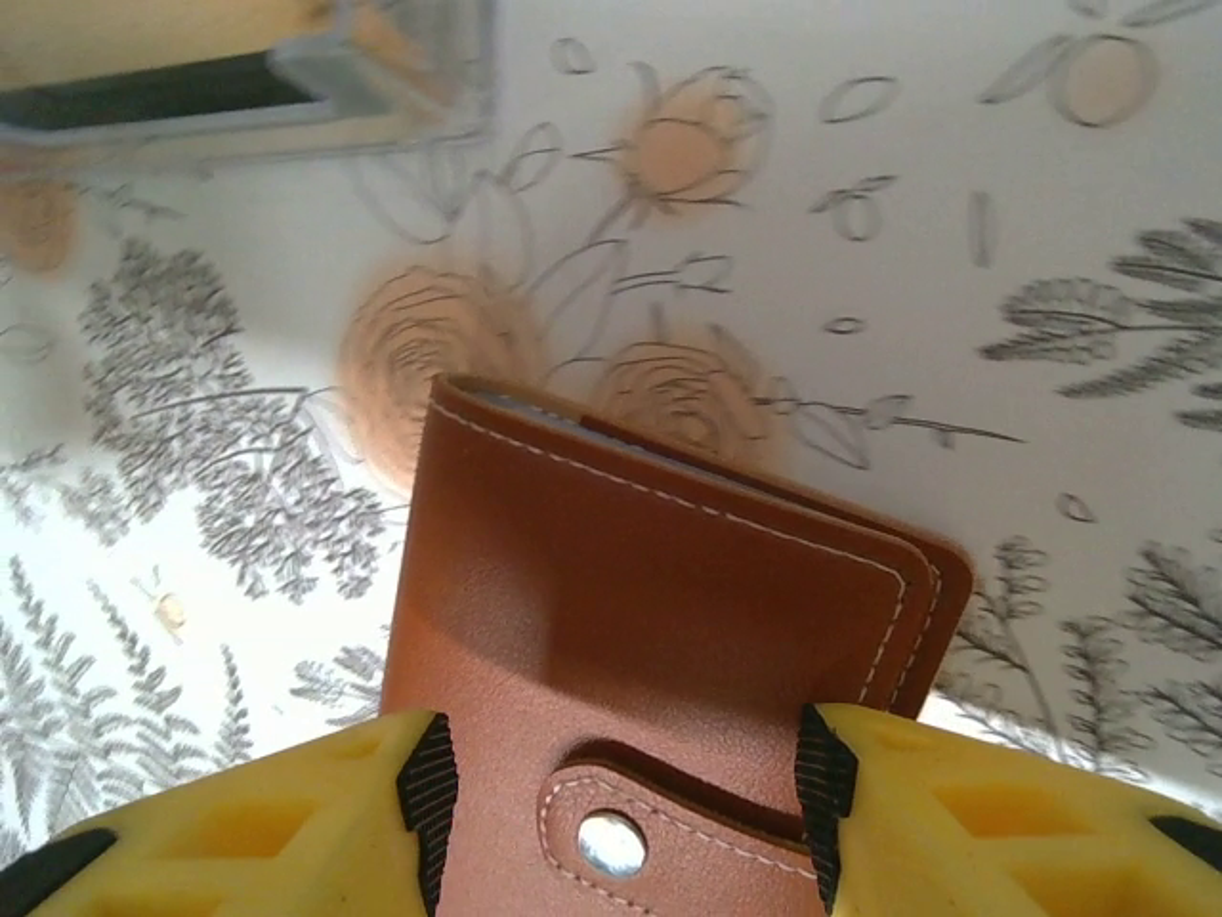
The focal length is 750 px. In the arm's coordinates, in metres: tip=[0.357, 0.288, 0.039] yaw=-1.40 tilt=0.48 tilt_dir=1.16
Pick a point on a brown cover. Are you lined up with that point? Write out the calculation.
Brown cover: pixel (625, 610)
Spot straight below the gripper: (644, 718)
Offset right in the picture ≈ -0.003 m
Offset up in the picture ≈ 0.015 m
Picture right, in the arm's axes = (cos(yaw), sin(yaw)) = (cos(-1.40), sin(-1.40)) = (0.170, -0.985)
Picture up, in the arm's axes = (-sin(yaw), cos(yaw)) = (0.985, 0.170)
Move = offset right × picture right + offset up × picture up = -0.003 × (0.170, -0.985) + 0.015 × (0.985, 0.170) = (0.014, 0.006) m
Target = tip + move = (0.357, 0.288) + (0.014, 0.006) = (0.371, 0.294) m
Length of the move = √(0.014² + 0.006²) = 0.015 m
Lined up (within 0.02 m)? 0.015 < 0.02, so yes
